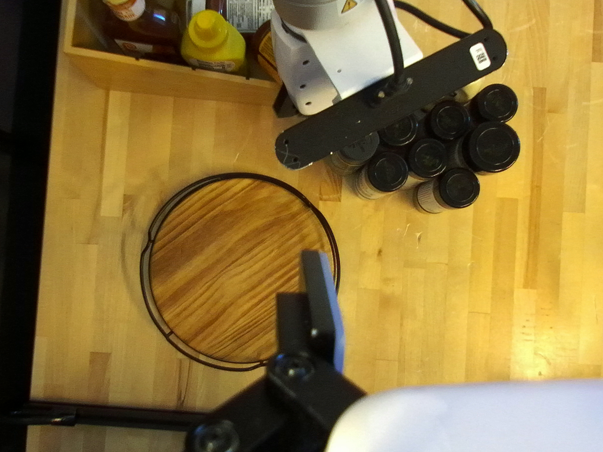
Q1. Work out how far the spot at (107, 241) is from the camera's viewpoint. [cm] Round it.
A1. 66cm

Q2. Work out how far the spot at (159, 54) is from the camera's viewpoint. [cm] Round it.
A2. 59cm

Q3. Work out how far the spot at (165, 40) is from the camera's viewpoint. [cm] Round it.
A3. 56cm

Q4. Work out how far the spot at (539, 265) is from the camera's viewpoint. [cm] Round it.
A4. 69cm

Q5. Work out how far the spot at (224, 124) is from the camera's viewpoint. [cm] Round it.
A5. 67cm

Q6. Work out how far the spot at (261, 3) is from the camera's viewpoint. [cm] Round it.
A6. 62cm

